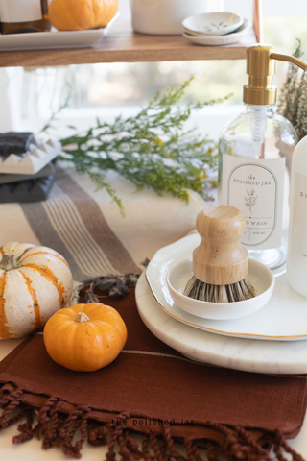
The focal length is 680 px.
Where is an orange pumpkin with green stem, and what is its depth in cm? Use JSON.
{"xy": [84, 336], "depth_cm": 58.6}
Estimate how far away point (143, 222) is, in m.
0.799
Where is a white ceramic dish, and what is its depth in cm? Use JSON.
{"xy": [221, 308], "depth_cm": 58.2}
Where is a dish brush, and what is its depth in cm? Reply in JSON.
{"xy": [220, 257], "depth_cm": 58.1}
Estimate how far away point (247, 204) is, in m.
0.679
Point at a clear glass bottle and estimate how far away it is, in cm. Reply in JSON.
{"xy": [259, 178], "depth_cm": 66.3}
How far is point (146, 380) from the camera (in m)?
0.581
